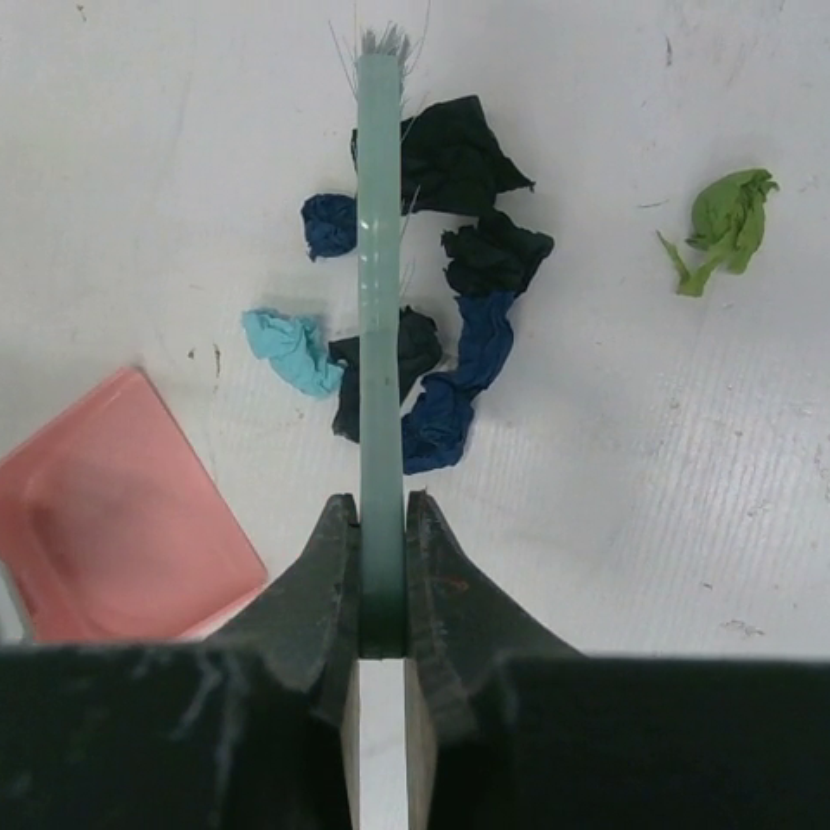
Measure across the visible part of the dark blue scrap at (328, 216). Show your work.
True size ≈ 3.3 cm
Edge pixels: (327, 193), (331, 256)
Size in pixels = √((331 - 327)² + (256 - 193)²) = 63 px
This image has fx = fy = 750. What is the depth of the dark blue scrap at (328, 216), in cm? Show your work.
Depth = focal length · true size / size in pixels = 750 · 3.3 / 63 = 39.3 cm
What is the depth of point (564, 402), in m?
0.354
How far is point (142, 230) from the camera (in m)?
0.414
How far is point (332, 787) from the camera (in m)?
0.061
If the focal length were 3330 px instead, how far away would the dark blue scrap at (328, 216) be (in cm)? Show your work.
Depth = focal length · true size / size in pixels = 3330 · 3.3 / 63 = 174.4 cm
